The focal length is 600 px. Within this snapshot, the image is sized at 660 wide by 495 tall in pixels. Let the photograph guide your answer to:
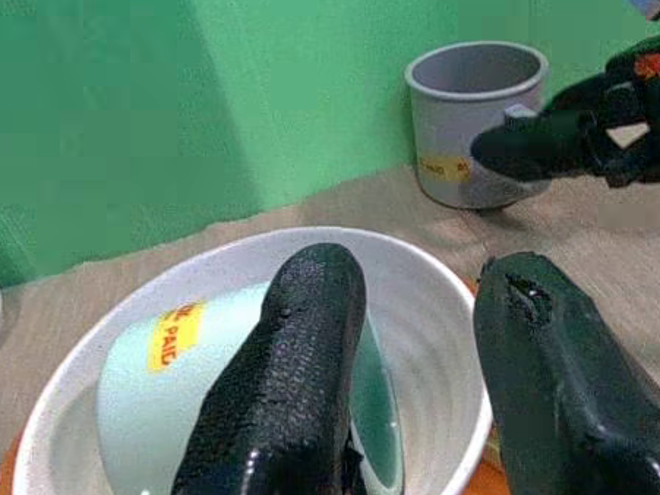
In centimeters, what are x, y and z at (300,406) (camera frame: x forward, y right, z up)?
(6.2, -0.3, -1.6)

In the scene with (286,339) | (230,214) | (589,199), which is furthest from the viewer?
(230,214)

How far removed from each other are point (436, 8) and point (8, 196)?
0.995 feet

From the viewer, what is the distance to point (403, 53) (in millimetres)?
395

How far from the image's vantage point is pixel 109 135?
38.7 centimetres

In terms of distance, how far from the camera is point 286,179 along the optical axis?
431 millimetres

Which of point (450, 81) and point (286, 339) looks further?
point (450, 81)

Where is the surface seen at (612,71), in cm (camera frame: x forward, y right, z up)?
(23.8, 11.7, 7.3)

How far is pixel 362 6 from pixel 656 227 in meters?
0.223

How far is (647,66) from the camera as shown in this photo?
8.73 inches

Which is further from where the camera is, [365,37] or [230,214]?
[230,214]

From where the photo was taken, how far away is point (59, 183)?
39.7 centimetres

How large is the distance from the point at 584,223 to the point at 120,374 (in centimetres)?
27.4

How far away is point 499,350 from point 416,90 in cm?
29.0

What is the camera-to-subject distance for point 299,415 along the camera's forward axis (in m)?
0.062

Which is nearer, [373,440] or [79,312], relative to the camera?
[373,440]

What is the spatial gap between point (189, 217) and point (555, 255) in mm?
249

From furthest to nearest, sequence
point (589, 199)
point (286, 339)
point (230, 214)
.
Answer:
point (230, 214), point (589, 199), point (286, 339)

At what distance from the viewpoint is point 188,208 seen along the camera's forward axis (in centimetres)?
42.7

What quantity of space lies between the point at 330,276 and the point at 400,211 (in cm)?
32.3

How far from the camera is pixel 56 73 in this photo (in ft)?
1.179

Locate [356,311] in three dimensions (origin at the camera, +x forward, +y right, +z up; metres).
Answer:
(0.085, 0.004, -0.009)

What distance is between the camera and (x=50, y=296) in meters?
0.414
